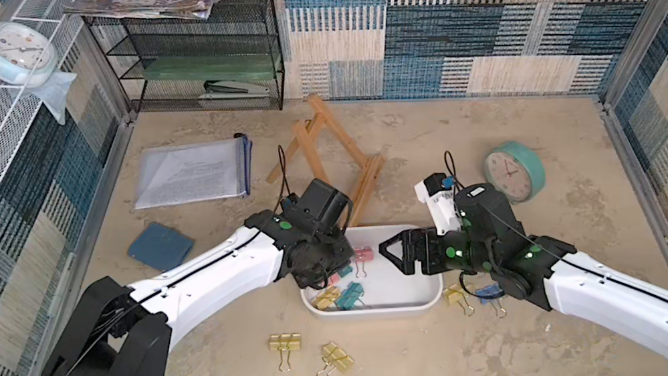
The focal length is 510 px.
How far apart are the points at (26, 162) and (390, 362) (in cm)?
72.3
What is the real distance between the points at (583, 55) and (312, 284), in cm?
83.1
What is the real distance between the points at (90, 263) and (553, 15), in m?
1.071
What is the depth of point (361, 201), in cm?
98.4
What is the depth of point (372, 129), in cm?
118.9
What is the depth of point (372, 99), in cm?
126.1
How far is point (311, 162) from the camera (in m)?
0.891
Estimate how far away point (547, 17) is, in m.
1.095
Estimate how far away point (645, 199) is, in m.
1.092
